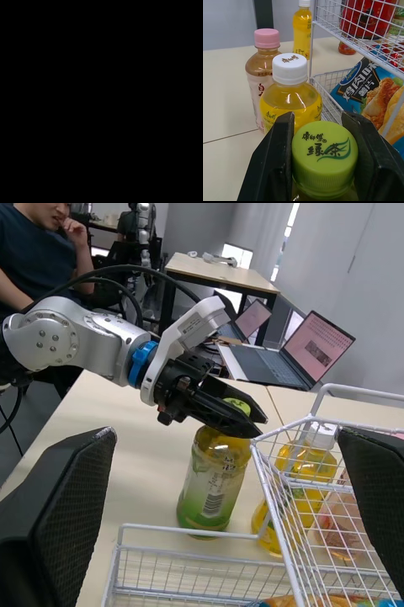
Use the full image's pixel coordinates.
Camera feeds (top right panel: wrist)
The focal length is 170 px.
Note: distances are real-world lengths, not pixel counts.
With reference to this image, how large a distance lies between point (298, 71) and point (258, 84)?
9.3cm

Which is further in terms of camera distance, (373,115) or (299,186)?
(373,115)

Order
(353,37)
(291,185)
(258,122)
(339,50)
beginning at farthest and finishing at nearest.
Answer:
1. (339,50)
2. (258,122)
3. (353,37)
4. (291,185)

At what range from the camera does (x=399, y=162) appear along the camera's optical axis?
2.31 inches

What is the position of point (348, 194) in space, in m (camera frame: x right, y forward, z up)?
(0.020, 0.071, -0.041)

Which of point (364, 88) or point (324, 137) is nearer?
point (324, 137)

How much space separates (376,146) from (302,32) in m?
0.43

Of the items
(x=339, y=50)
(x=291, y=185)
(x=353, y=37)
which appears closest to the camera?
(x=291, y=185)

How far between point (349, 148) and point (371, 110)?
165mm

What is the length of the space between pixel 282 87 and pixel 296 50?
0.37 meters

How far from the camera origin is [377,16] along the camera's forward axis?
181mm

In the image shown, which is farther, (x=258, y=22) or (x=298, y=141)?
(x=258, y=22)

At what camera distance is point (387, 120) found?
200 millimetres

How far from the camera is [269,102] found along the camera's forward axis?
14.8cm

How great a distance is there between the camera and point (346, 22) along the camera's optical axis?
0.618 ft

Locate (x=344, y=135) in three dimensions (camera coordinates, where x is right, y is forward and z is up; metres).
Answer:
(0.019, 0.076, -0.016)

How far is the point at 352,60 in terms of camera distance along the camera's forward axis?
50.4 cm

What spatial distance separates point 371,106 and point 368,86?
3.0 centimetres

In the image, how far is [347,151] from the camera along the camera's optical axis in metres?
0.07

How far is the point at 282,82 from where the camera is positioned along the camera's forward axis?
0.14 metres

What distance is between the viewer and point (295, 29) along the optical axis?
44.7 centimetres

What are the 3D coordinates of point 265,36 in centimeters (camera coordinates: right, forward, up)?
(-4.4, 18.9, 7.3)

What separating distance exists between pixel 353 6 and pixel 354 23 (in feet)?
0.08
